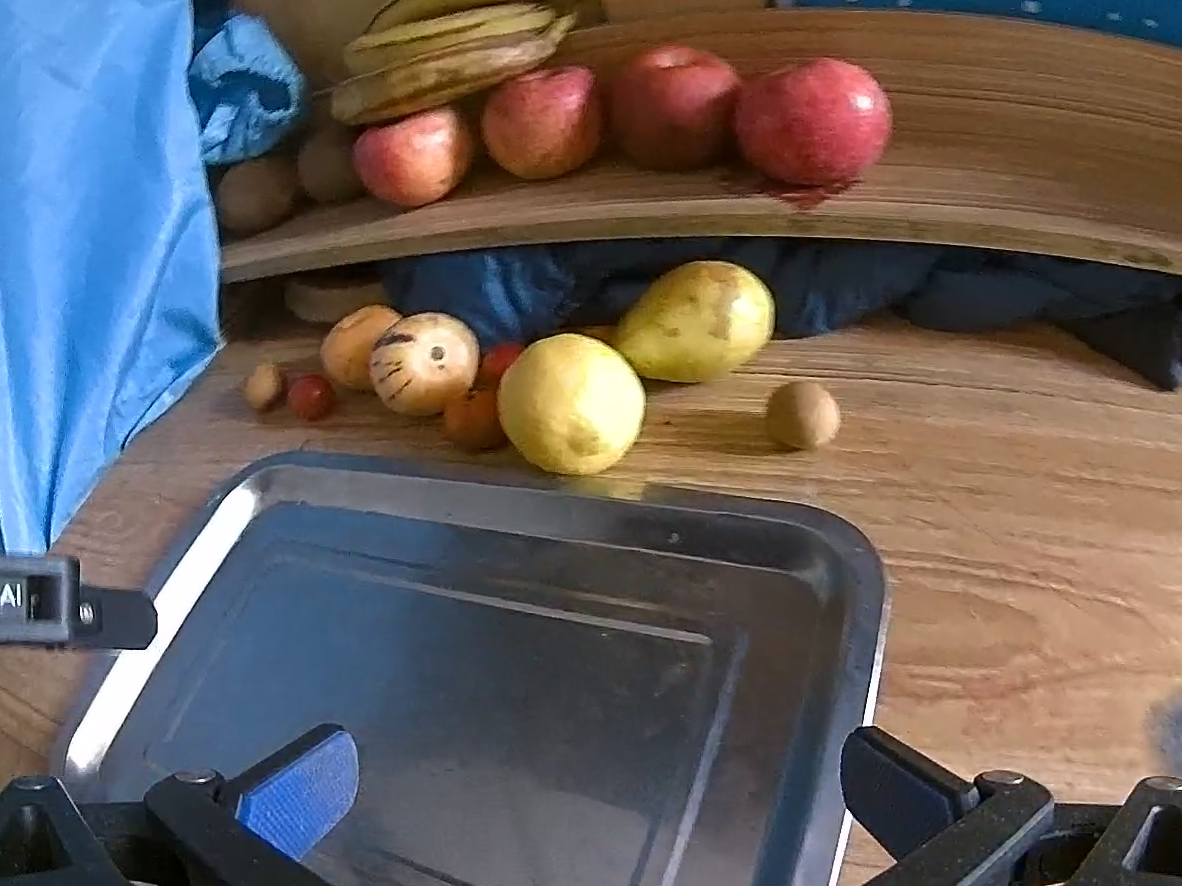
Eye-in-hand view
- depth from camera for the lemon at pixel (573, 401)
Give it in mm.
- ~266 millimeters
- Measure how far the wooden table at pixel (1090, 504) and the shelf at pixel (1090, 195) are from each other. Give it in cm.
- ~14.6 centimeters
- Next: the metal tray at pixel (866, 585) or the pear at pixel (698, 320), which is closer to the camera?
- the metal tray
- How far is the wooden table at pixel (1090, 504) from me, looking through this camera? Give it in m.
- ~0.235 meters
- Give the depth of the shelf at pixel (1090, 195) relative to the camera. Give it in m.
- ~0.252 meters
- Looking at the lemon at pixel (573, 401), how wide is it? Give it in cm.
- ~5.6 centimeters
